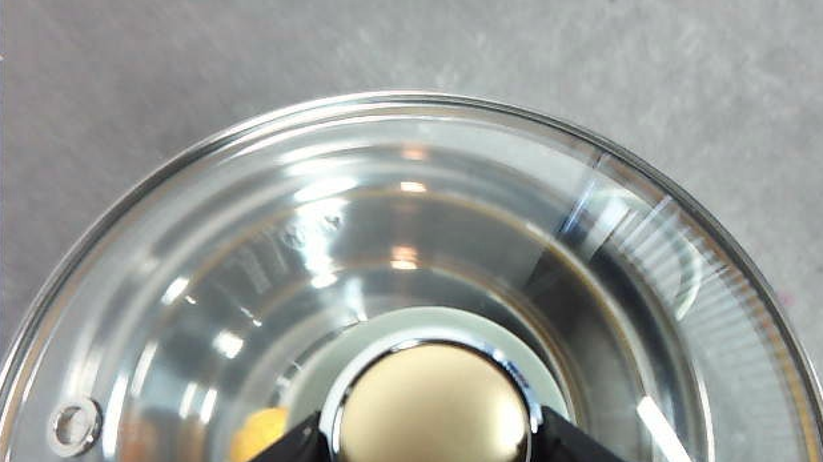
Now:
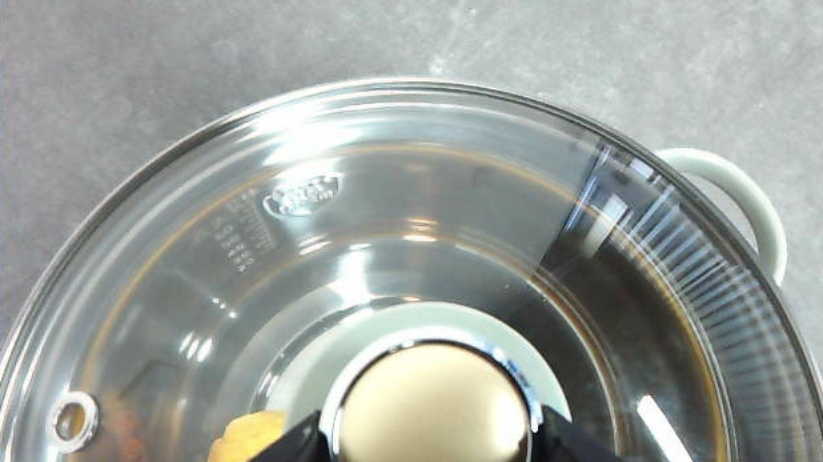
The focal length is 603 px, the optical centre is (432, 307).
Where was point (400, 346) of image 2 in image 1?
moved
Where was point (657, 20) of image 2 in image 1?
[613, 81]
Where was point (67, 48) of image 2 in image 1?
[108, 110]
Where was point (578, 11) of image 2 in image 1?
[546, 74]
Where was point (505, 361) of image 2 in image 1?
moved
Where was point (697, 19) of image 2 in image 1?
[648, 79]
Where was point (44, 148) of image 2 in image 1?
[88, 194]
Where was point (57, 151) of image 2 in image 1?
[99, 196]
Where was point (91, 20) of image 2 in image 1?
[129, 86]
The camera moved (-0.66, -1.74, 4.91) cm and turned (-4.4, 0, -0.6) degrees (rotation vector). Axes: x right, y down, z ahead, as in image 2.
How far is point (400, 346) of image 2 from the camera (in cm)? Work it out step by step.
Match in image 1: it moved, so can't triangulate
Estimated depth: about 11.5 cm
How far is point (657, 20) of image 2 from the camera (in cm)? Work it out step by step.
Match in image 1: (613, 81)
Lens distortion: small
With the camera's turn undone = (613, 81) rotated by (4.4, 0, 0.6) degrees = (622, 29)
Disparity in x = 622 - 657 = -35 px
Pixels from centre = 622 - 432 = 190 px
Depth = (focal length * move right - pixels from centre * move ahead) / disparity = (603 * (-0.66) - 190 * 4.91) / (-35) = (-397.98 - 932.9) / (-35) = -1330.88 / (-35) = 38.0 cm
